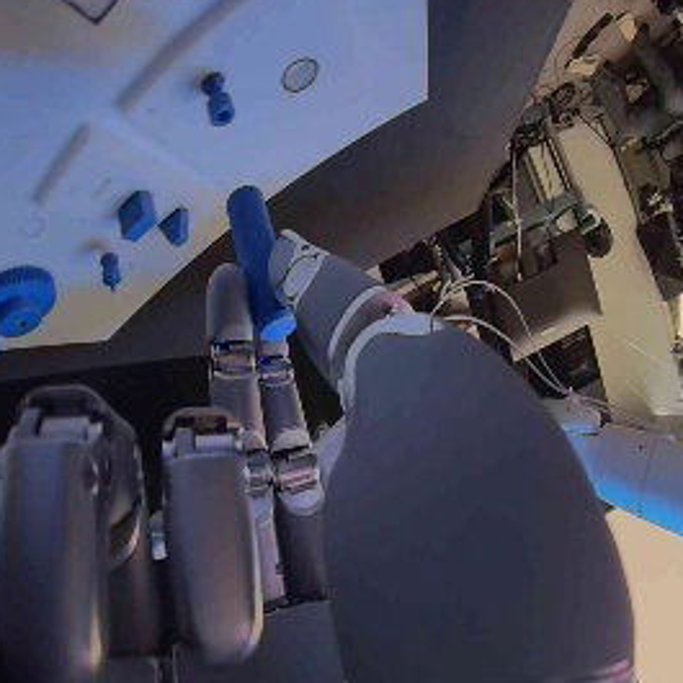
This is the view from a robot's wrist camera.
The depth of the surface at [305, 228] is 15.6in.
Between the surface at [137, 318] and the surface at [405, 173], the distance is 13.1in.
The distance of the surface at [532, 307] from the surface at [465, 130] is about 49.5in.
